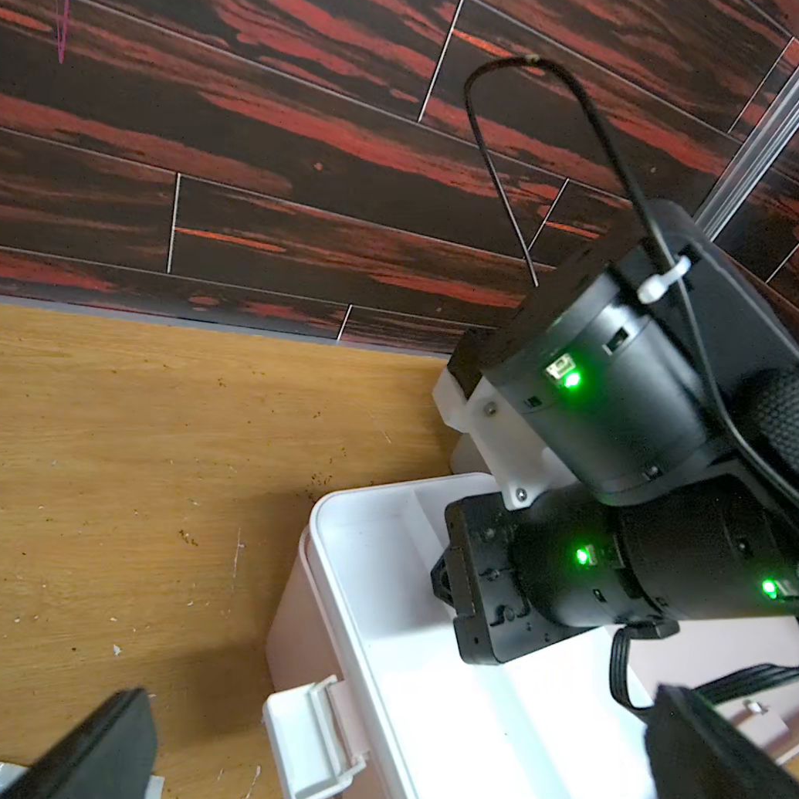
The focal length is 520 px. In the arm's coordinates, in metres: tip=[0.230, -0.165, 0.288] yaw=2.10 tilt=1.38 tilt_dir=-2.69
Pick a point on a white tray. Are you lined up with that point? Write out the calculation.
White tray: pixel (441, 723)
Going straight down, the gripper lands: below the picture
Error right in the picture ≈ 0.086 m
Error up in the picture ≈ 0.070 m
Picture right, in the arm's axes = (cos(yaw), sin(yaw)) = (cos(2.10), sin(2.10)) = (-0.505, 0.863)
Picture up, in the arm's axes = (-sin(yaw), cos(yaw)) = (-0.863, -0.505)
Move = error right × picture right + error up × picture up = 0.086 × (-0.505, 0.863) + 0.070 × (-0.863, -0.505) = (-0.104, 0.039) m
New position = tip + move = (0.230, -0.165) + (-0.104, 0.039) = (0.126, -0.126) m
Distance to move = √((-0.104)² + 0.039²) = 0.111 m
Lined up (within 0.02 m)? 0.111 ≥ 0.02, so no
